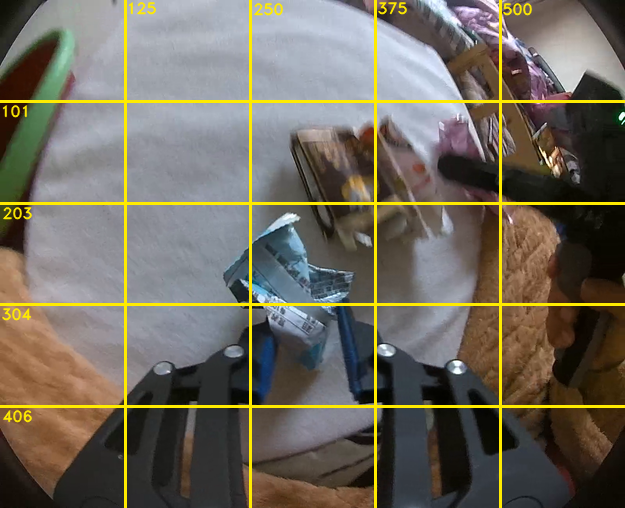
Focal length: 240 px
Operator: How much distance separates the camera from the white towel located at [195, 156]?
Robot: 133 mm.
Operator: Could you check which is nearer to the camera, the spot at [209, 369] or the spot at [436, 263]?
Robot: The spot at [209, 369].
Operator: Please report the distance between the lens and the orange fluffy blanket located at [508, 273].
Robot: 215 mm.
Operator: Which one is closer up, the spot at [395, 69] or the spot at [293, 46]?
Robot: The spot at [293, 46].
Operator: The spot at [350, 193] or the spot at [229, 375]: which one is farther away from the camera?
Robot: The spot at [350, 193].
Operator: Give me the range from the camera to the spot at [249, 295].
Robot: 100 mm.
